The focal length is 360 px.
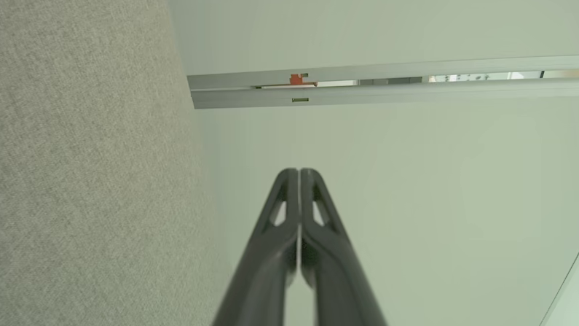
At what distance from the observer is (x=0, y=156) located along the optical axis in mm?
163

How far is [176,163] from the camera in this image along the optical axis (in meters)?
0.37

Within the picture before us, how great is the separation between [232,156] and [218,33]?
0.28m

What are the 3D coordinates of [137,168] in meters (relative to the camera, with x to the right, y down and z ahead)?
(-0.122, 0.004, 0.283)

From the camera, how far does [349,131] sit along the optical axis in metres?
0.80

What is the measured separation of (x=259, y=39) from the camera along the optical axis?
0.70 m

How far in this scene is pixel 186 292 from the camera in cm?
37.4

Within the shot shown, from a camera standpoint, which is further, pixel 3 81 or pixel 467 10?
pixel 467 10

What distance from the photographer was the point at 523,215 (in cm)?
90.2

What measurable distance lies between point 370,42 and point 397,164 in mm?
295

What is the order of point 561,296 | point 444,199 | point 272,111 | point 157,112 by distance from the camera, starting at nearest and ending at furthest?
1. point 157,112
2. point 272,111
3. point 444,199
4. point 561,296

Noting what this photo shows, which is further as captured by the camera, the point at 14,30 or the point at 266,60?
the point at 266,60

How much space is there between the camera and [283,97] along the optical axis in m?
0.76

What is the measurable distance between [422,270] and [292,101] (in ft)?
2.10

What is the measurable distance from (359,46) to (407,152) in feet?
0.90

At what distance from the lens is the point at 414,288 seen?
1.07 m

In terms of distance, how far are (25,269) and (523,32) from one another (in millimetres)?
806

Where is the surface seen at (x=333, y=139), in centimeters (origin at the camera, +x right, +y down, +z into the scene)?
(10.2, -5.4, 80.9)

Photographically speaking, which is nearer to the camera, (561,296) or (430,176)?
(430,176)

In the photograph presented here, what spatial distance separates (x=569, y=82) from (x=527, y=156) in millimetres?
181

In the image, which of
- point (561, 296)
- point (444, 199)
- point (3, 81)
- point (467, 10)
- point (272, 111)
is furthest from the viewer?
point (561, 296)

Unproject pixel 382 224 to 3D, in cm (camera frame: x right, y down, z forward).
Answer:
(24.7, 16.2, 94.0)

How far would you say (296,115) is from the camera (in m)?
0.78
